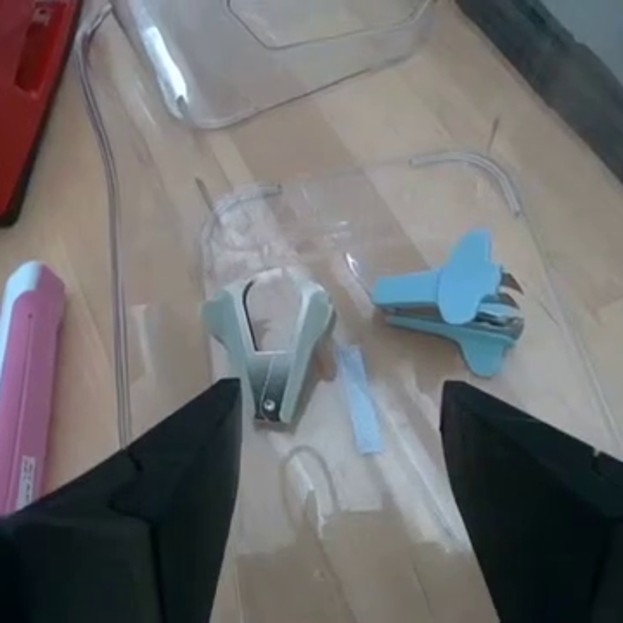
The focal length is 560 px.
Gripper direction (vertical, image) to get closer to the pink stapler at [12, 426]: down.
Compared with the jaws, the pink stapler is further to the left in the image.
